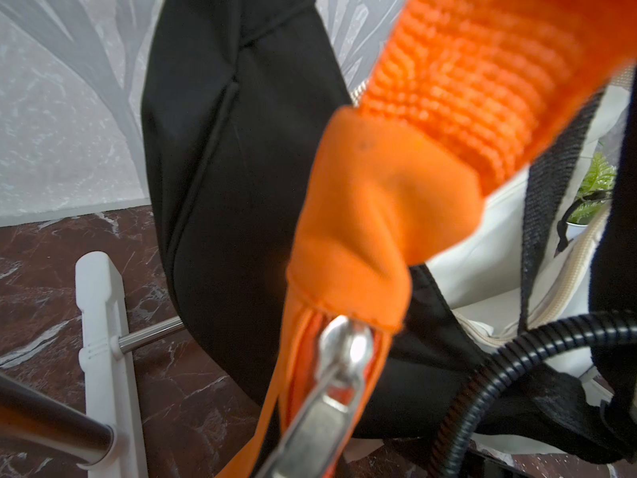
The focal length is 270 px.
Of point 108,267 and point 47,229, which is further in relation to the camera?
point 47,229

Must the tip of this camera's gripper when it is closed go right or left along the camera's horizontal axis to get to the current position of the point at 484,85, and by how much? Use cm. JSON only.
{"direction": "right", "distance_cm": 3.6}

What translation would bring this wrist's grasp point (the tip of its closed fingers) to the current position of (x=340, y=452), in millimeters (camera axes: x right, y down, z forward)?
(11, -3, -32)

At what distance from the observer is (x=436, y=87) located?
0.051 m

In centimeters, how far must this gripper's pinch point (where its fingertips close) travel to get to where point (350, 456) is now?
21.8

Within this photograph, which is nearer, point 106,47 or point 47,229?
point 106,47

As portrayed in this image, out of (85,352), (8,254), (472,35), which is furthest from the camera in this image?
(8,254)

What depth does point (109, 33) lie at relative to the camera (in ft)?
0.962

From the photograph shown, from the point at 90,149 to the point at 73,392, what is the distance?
296 mm

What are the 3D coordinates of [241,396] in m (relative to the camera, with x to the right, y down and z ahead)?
(-0.080, 0.153, 0.273)

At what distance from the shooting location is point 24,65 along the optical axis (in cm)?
27.6

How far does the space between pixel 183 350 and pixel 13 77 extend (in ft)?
1.137

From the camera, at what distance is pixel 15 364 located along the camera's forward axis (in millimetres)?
246

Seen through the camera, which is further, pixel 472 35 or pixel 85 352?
pixel 85 352

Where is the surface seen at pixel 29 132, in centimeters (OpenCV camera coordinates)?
(-36.8, -12.7, 31.5)

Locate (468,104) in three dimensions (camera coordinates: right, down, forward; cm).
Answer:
(2.7, -2.3, 5.1)

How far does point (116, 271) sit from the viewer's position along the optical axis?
31.2 centimetres

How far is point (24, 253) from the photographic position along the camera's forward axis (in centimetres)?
31.8

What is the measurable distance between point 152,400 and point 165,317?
8.3cm

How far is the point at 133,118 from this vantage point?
359mm

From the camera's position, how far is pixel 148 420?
0.243 meters

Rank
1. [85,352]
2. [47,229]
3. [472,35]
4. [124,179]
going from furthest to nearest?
[124,179] > [47,229] > [85,352] > [472,35]

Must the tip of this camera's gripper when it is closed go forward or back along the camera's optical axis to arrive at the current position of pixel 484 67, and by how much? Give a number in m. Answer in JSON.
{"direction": "back", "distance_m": 0.046}

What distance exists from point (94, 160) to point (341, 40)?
413 millimetres

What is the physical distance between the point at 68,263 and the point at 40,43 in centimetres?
23.6

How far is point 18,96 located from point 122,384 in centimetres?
33.5

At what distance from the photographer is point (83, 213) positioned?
373mm
